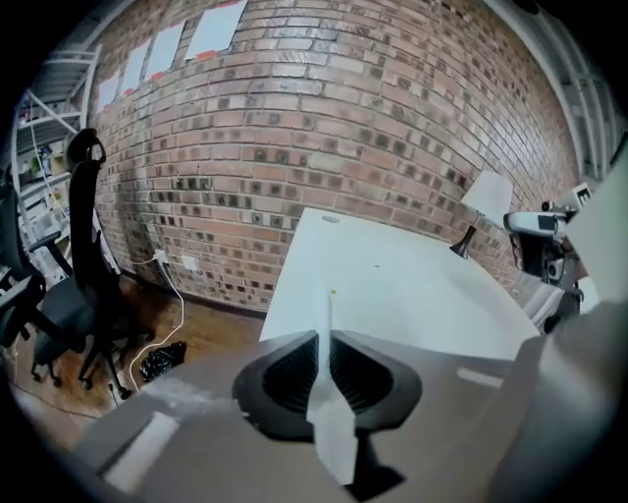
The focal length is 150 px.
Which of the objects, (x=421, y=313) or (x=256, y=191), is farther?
(x=256, y=191)

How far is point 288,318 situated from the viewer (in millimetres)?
153

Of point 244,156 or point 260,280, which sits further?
point 260,280

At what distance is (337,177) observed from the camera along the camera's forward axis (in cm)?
48.0

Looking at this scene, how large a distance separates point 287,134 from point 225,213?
39.2 centimetres

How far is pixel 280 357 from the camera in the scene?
0.229 ft

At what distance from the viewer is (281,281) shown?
198 millimetres

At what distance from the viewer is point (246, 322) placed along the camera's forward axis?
0.869 metres

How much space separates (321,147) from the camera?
427 mm

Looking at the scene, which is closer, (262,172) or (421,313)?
(421,313)

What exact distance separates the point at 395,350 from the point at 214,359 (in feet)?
0.344

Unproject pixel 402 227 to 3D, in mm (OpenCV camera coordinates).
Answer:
(353, -127, 578)

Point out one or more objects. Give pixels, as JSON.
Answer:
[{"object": "thin white tissue", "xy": [325, 307]}]

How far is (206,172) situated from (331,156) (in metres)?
0.482

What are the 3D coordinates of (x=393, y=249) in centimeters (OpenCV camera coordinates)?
(19.9, -2.2, 37.4)

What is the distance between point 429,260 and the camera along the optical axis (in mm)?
367

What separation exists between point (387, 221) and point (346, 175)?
0.246 metres

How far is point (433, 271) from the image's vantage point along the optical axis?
31.7cm
